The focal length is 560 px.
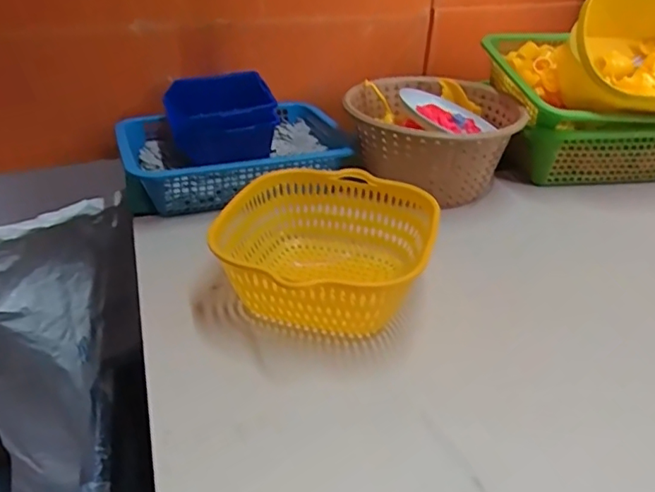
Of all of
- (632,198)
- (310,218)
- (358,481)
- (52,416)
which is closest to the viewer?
(358,481)

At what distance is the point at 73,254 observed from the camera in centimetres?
82.4

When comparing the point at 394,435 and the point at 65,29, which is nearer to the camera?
the point at 394,435

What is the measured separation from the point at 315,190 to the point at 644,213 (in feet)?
1.532

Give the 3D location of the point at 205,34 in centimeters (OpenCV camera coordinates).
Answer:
(-17.9, -30.9, 82.9)

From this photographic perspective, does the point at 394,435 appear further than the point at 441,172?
No

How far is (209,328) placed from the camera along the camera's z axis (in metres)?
0.510

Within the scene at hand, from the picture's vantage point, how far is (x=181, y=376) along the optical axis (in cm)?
45.9

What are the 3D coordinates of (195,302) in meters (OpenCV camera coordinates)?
(-0.126, 0.054, 0.538)

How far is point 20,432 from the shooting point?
3.088 ft

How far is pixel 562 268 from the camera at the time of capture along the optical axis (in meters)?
0.688

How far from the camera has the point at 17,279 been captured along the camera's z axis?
744mm

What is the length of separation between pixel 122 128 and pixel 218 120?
0.589ft

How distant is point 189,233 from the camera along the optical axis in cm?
68.2

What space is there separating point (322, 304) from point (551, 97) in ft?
1.678

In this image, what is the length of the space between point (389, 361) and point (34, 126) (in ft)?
2.278

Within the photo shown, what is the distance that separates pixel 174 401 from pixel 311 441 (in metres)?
0.112

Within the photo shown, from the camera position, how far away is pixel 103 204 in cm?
80.2

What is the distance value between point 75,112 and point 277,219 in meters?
0.476

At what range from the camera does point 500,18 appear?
0.937 meters

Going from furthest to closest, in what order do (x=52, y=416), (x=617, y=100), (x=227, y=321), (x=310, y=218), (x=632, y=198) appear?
1. (x=52, y=416)
2. (x=632, y=198)
3. (x=617, y=100)
4. (x=310, y=218)
5. (x=227, y=321)

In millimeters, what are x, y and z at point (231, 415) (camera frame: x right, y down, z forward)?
(-76, 133, 444)

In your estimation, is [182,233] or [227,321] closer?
[227,321]
